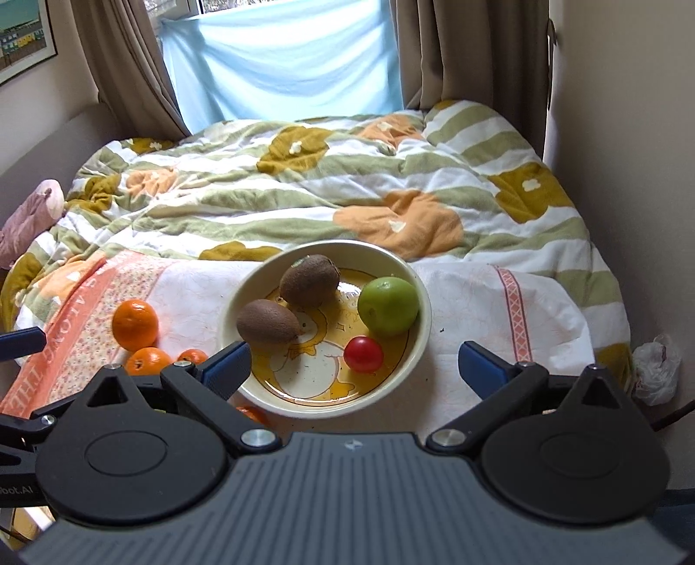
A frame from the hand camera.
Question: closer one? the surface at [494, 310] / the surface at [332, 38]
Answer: surface at [494, 310]

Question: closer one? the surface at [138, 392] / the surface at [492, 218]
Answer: surface at [138, 392]

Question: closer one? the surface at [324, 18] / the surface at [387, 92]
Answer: surface at [324, 18]

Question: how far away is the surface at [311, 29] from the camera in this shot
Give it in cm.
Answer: 114.9

